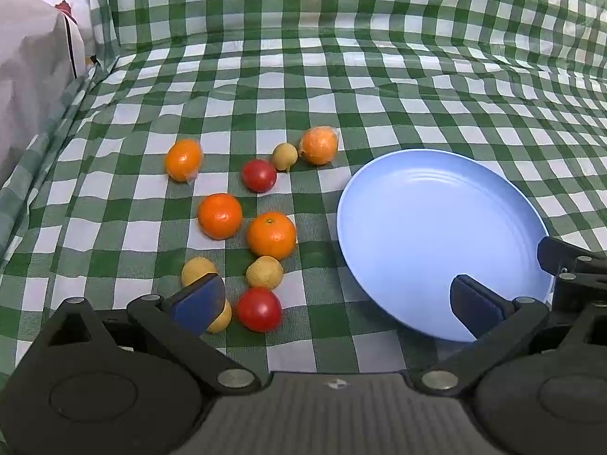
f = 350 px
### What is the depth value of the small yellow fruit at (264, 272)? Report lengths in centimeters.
24.4 centimeters

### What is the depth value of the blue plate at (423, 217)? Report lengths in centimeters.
31.5 centimeters

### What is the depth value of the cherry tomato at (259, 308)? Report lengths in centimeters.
21.8 centimeters

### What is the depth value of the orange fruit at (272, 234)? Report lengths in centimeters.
26.1 centimeters

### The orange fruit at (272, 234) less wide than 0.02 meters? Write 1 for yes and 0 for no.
0

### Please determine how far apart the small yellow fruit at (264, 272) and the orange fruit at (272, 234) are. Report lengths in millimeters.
31 millimeters

